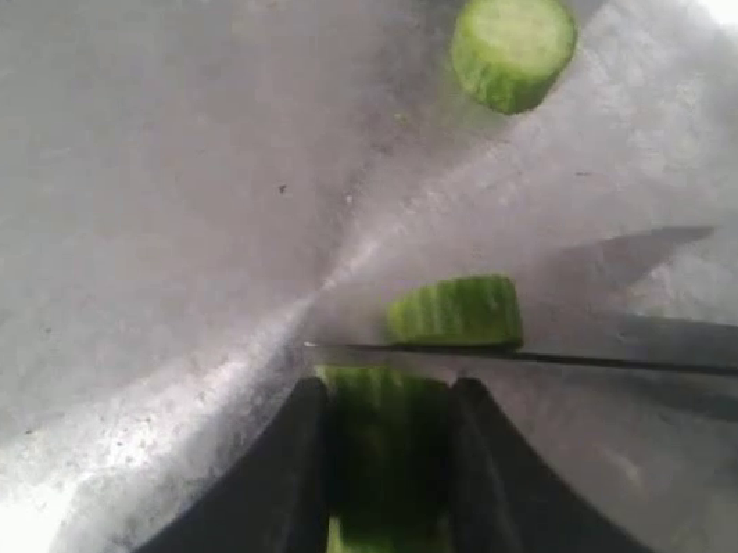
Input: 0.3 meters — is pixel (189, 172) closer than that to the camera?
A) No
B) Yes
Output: B
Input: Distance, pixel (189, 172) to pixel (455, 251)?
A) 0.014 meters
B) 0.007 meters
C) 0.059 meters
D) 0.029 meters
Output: C
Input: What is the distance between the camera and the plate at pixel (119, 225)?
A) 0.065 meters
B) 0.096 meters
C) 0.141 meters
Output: C
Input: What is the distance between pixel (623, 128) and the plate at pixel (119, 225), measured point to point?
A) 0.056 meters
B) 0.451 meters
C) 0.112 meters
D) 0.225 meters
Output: C
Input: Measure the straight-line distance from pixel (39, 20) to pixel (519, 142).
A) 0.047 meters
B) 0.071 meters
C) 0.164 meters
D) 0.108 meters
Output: D
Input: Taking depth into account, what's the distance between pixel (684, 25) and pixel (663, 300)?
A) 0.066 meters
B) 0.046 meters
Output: A
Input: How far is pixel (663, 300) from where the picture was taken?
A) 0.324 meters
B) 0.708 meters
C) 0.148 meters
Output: C
